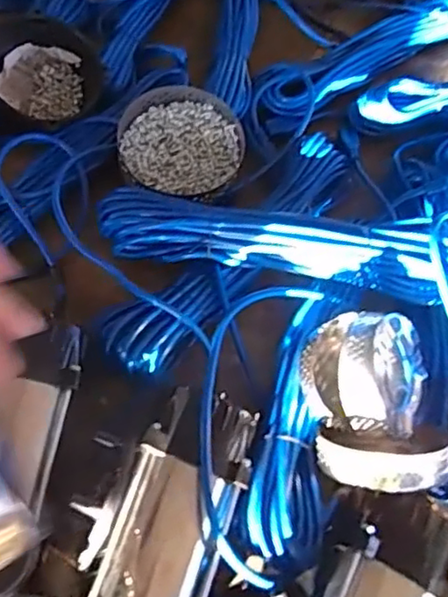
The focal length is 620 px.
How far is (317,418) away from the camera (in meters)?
0.555

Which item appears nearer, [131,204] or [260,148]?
[131,204]

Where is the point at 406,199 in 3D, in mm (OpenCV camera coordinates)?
(196, -108, 671)

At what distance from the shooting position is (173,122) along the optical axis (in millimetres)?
675

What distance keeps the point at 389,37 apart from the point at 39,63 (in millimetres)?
445

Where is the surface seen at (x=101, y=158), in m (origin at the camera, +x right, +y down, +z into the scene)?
(-0.136, -0.157, 0.667)

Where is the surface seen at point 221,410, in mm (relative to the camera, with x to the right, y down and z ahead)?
(-3, 90, 513)

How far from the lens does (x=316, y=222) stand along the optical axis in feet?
1.967

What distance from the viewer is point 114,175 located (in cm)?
67.7

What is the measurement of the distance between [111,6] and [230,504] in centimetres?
62.0

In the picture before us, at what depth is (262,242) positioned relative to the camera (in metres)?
0.600

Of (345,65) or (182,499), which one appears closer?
(182,499)

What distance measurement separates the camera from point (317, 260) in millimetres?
600

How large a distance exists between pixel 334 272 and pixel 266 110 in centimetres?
24.1

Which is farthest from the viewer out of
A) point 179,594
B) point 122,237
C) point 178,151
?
point 178,151

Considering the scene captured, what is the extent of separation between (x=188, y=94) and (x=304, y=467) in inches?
16.15

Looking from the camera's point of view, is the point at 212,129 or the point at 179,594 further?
the point at 212,129

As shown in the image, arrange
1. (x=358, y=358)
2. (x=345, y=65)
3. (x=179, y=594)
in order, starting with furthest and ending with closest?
(x=345, y=65)
(x=358, y=358)
(x=179, y=594)

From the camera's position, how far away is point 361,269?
1.967 feet

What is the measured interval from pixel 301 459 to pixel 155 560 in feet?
0.485

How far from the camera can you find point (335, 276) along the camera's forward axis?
60.8 cm

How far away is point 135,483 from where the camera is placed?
0.476 m

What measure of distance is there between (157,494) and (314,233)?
0.276 metres
